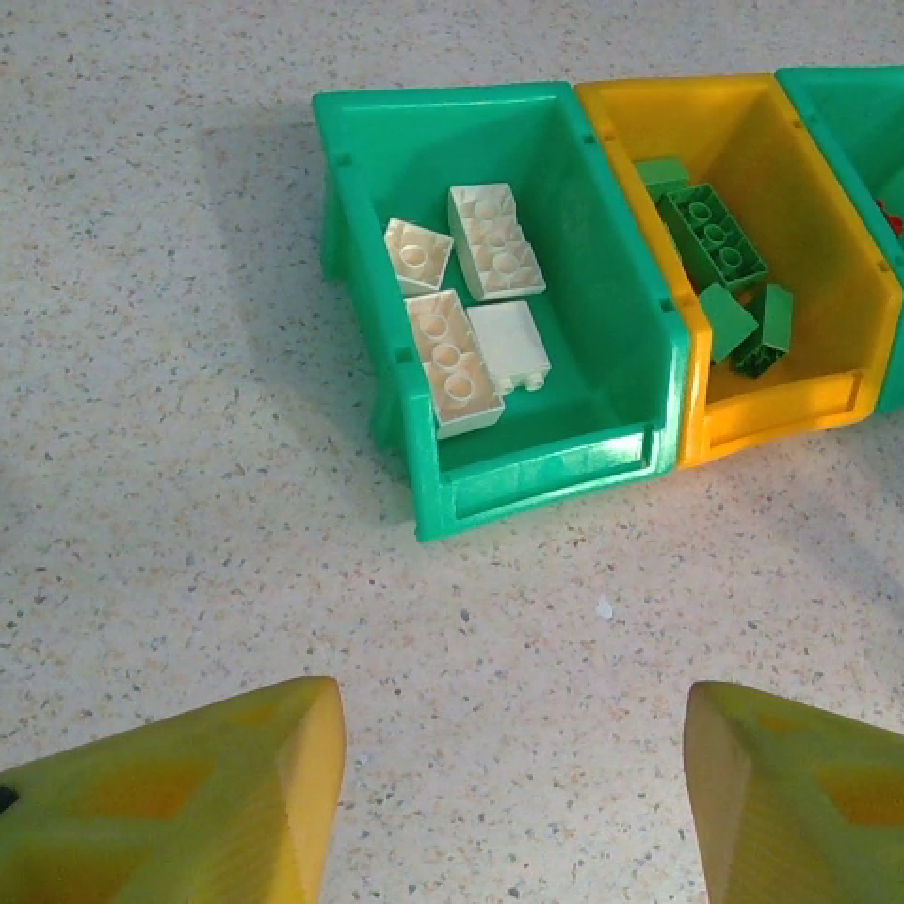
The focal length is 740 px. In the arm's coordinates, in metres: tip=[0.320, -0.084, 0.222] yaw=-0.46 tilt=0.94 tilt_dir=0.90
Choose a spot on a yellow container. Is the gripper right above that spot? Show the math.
Yellow container: at (735, 130)
Spot straight below the gripper: (366, 770)
Gap right in the image ≈ 0.163 m
Gap up in the image ≈ 0.314 m
Image right, in the arm's axes = (cos(yaw), sin(yaw)) = (cos(-0.46), sin(-0.46)) = (0.896, -0.444)
Image up, in the arm's axes = (-sin(yaw), cos(yaw)) = (0.444, 0.896)
Move = gap right × image right + gap up × image up = 0.163 × (0.896, -0.444) + 0.314 × (0.444, 0.896) = (0.285, 0.209) m
Goal = tip + move = (0.320, -0.084) + (0.285, 0.209) = (0.605, 0.125) m
Length of the move = √(0.285² + 0.209²) = 0.353 m
Lined up (within 0.02 m)? 0.353 ≥ 0.02, so no
